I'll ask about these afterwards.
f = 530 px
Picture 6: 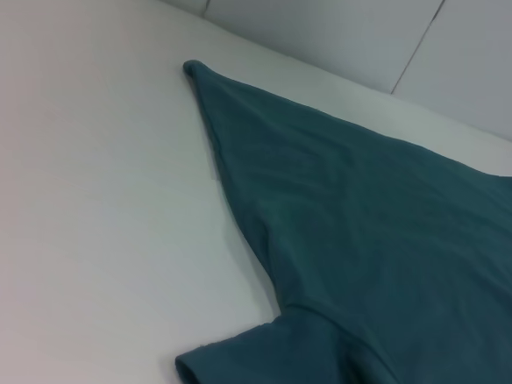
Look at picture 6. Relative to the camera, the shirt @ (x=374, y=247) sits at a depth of 16 inches.
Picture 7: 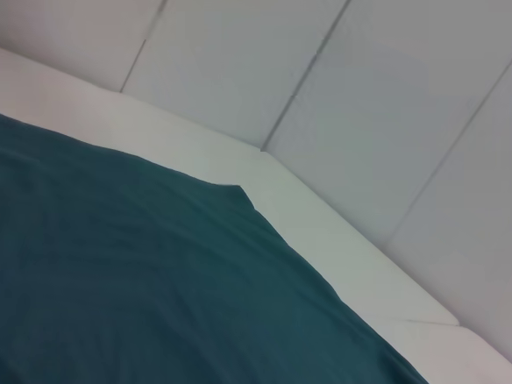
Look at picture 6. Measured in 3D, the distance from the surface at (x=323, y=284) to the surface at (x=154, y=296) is 5 inches.
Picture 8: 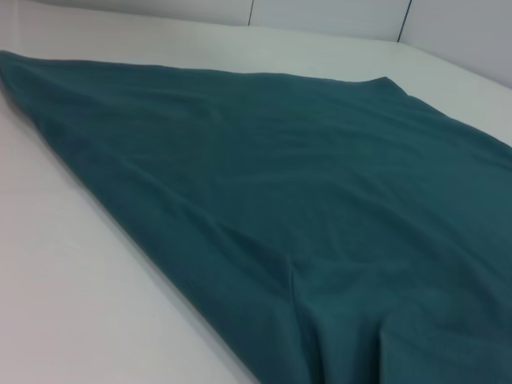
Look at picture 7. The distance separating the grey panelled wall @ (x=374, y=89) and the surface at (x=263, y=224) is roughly 19 inches.
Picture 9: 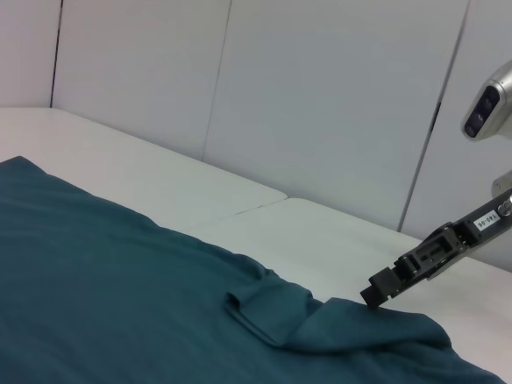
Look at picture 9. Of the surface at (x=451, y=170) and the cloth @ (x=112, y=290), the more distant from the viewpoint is the surface at (x=451, y=170).
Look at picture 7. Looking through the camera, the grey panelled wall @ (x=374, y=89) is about 42 inches away.
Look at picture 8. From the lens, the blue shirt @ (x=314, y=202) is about 16 inches away.
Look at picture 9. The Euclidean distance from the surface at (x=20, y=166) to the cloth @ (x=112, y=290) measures 13 inches.
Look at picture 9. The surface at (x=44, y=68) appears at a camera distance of 43 inches.
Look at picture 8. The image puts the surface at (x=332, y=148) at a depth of 20 inches.
